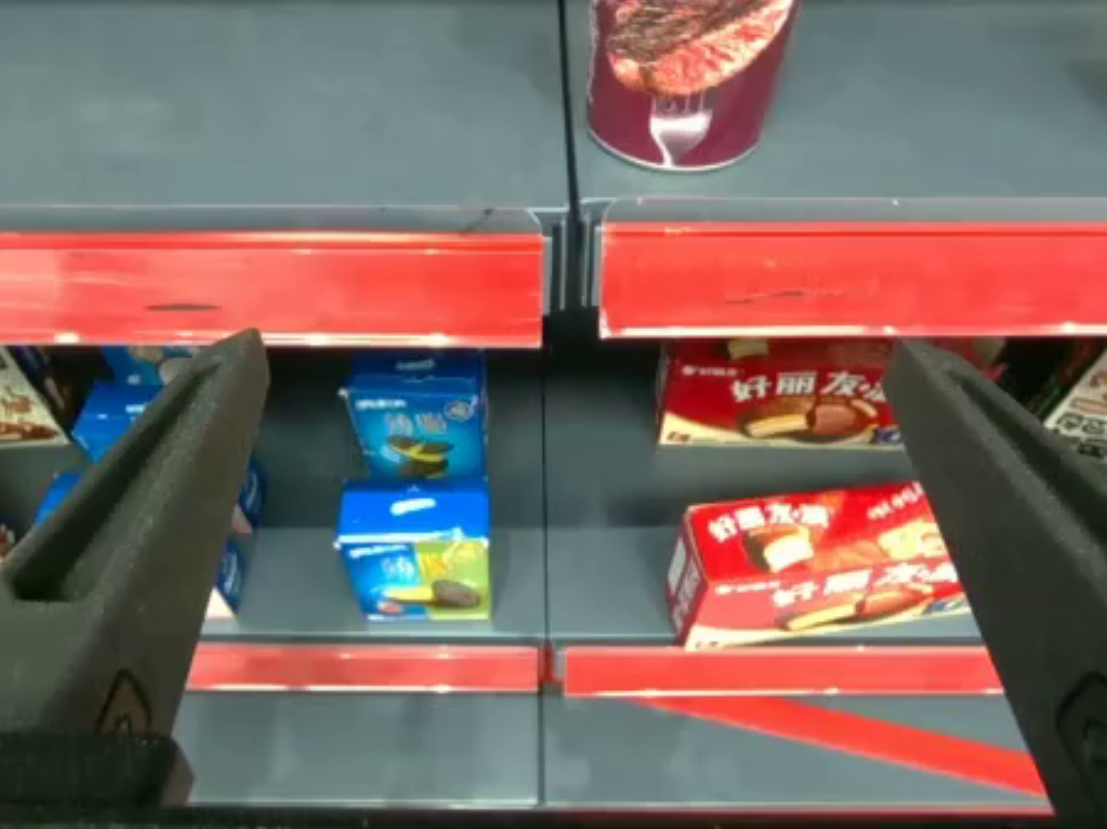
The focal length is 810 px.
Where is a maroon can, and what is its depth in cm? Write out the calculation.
Location: (696, 45)
Edges: (592, 55), (782, 55)
Size in pixels = 782 − 592 = 190 px
Actual size ≈ 5.9 cm
Depth = focal length × actual size ÷ size in pixels = 810 × 5.9 ÷ 190 = 25.2 cm
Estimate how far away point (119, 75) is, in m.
0.318
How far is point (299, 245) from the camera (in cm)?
26.6
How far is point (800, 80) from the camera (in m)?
0.305
